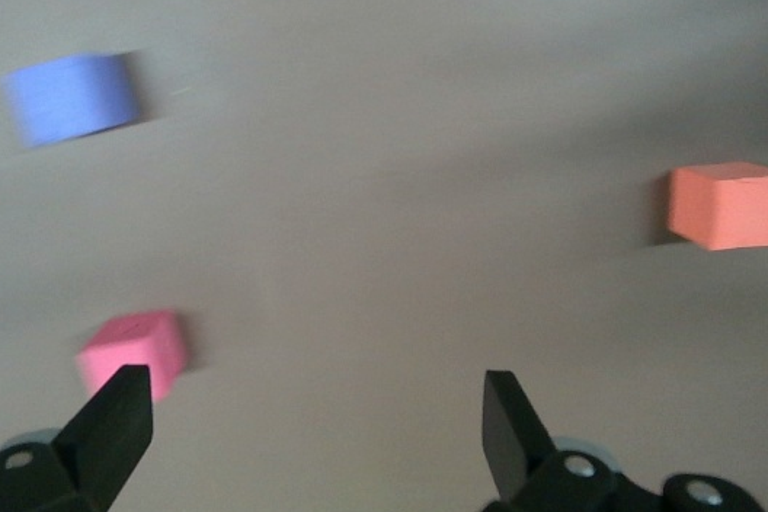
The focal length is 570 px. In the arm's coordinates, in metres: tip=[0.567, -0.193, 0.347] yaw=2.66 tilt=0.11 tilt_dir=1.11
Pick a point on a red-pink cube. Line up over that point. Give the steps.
Red-pink cube: pixel (133, 352)
Where the gripper would land: (340, 181)
Offset right in the image ≈ -0.181 m
Offset up in the image ≈ -0.134 m
Image right, in the arm's axes = (cos(yaw), sin(yaw)) = (cos(2.66), sin(2.66)) = (-0.886, 0.463)
Image up, in the arm's axes = (-sin(yaw), cos(yaw)) = (-0.463, -0.886)
Move = offset right × image right + offset up × image up = -0.181 × (-0.886, 0.463) + (-0.134) × (-0.463, -0.886) = (0.222, 0.035) m
Goal = tip + move = (0.567, -0.193) + (0.222, 0.035) = (0.789, -0.158) m
Length of the move = √(0.222² + 0.035²) = 0.225 m
Lined up to begin with (within 0.02 m)? 0.225 ≥ 0.02, so no
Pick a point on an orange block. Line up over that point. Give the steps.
Orange block: pixel (732, 205)
Where the gripper would land: (340, 181)
Offset right in the image ≈ 0.319 m
Offset up in the image ≈ -0.017 m
Image right, in the arm's axes = (cos(yaw), sin(yaw)) = (cos(2.66), sin(2.66)) = (-0.886, 0.463)
Image up, in the arm's axes = (-sin(yaw), cos(yaw)) = (-0.463, -0.886)
Move = offset right × image right + offset up × image up = 0.319 × (-0.886, 0.463) + (-0.017) × (-0.463, -0.886) = (-0.275, 0.163) m
Goal = tip + move = (0.567, -0.193) + (-0.275, 0.163) = (0.292, -0.030) m
Length of the move = √((-0.275)² + 0.163²) = 0.320 m
Lined up to begin with (within 0.02 m)? 0.320 ≥ 0.02, so no
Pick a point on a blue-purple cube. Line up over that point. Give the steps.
Blue-purple cube: pixel (73, 101)
Where the gripper would land: (340, 181)
Offset right in the image ≈ -0.202 m
Offset up in the image ≈ 0.080 m
Image right, in the arm's axes = (cos(yaw), sin(yaw)) = (cos(2.66), sin(2.66)) = (-0.886, 0.463)
Image up, in the arm's axes = (-sin(yaw), cos(yaw)) = (-0.463, -0.886)
Move = offset right × image right + offset up × image up = -0.202 × (-0.886, 0.463) + 0.080 × (-0.463, -0.886) = (0.142, -0.164) m
Goal = tip + move = (0.567, -0.193) + (0.142, -0.164) = (0.709, -0.357) m
Length of the move = √(0.142² + (-0.164)²) = 0.217 m
Lined up to begin with (within 0.02 m)? 0.217 ≥ 0.02, so no
